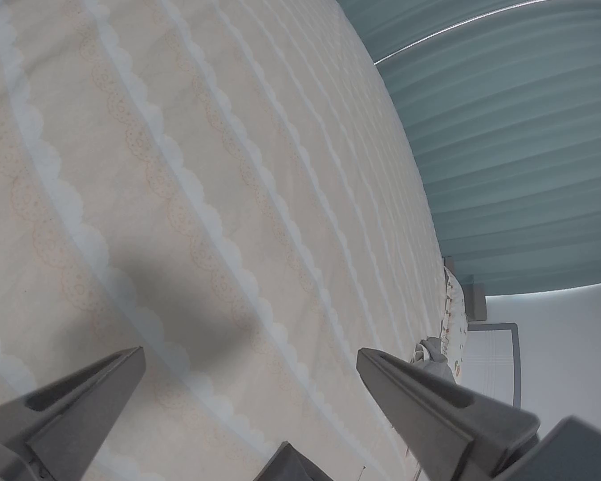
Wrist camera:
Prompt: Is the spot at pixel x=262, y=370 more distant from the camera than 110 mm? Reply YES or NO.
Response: YES

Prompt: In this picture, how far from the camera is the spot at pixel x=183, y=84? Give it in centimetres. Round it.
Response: 15 cm

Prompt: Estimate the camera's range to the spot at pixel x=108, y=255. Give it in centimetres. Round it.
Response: 10 cm

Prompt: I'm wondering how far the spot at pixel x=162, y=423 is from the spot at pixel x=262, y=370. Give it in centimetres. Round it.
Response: 9 cm

